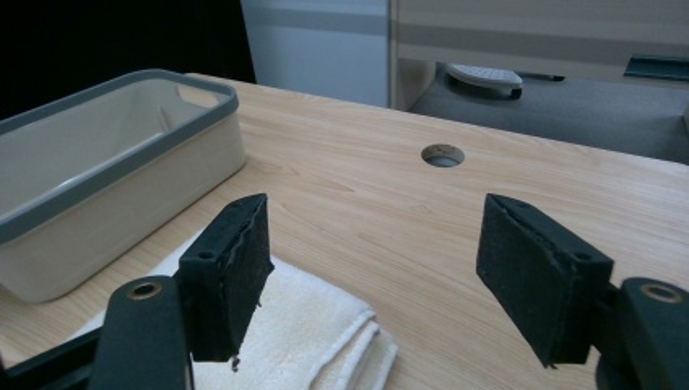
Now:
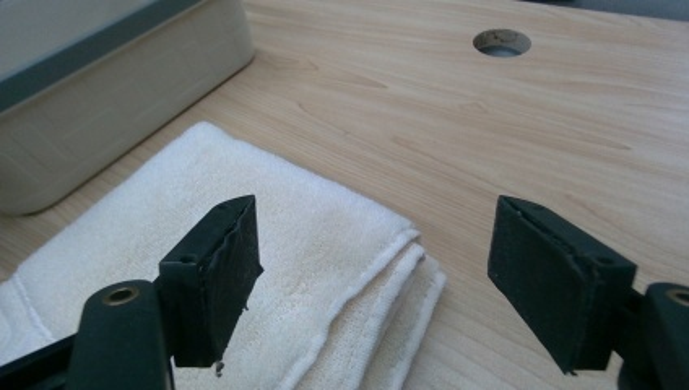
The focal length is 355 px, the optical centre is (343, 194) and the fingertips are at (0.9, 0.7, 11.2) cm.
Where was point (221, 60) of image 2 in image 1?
[219, 168]
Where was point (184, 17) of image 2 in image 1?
[194, 138]
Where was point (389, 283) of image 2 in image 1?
[353, 352]
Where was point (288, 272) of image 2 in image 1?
[278, 345]
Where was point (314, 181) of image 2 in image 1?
[297, 273]
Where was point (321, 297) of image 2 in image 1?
[303, 364]
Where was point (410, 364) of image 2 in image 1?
out of view
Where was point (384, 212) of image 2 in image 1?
[349, 297]
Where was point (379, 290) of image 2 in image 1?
[346, 357]
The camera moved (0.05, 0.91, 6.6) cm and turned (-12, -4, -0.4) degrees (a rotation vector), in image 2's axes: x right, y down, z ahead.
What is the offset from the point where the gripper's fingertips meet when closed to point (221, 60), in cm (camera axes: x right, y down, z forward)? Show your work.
In image 1: (219, 168)
Lens distortion: small
Without the rotation = (219, 168) rotated by (12, 4, 0.4) degrees = (243, 92)
Shift in y = 92 − 60 = 32 px
Pixels from centre = 92 − 194 = -102 px
Depth = (focal length × move down − pixels from centre × move ahead) / shift = (355 × 0.91 − (-102) × 6.6) / 32 = (323.05 − (-673.2)) / 32 = 996.25 / 32 = 31.1 cm
Right of the camera = (x − centre x) × depth / focal length = (221 − 343) × 31.1 / 355 = -10.7 cm
Down from the camera = (y − centre y) × depth / focal length = (60 − 194) × 31.1 / 355 = -11.7 cm
Offset = (right, down, depth) − fingertips = (-10.7, -11.7, 31.1) − (0.9, 0.7, 11.2) = (-11.6, -12.4, 19.9) cm
Between the fingers? no
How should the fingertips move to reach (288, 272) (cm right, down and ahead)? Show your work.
In image 1: (278, 345)
Lens distortion: small
Without the rotation = (278, 345) rotated by (12, 4, 0.4) degrees = (306, 262)
Shift in x = 306 − 288 = 18 px
Pixels from centre = 306 − 343 = -37 px
Depth = (focal length × move right − pixels from centre × move ahead) / shift = (355 × 0.05 − (-37) × 6.6) / 18 = (17.75 − (-244.2)) / 18 = 261.95 / 18 = 14.6 cm
Right of the camera = (x − centre x) × depth / focal length = (288 − 343) × 14.6 / 355 = -2.3 cm
Down from the camera = (y − centre y) × depth / focal length = (272 − 194) × 14.6 / 355 = 3.2 cm
Offset = (right, down, depth) − fingertips = (-2.3, 3.2, 14.6) − (0.9, 0.7, 11.2) = (-3.2, 2.5, 3.4) cm
Between the fingers? no
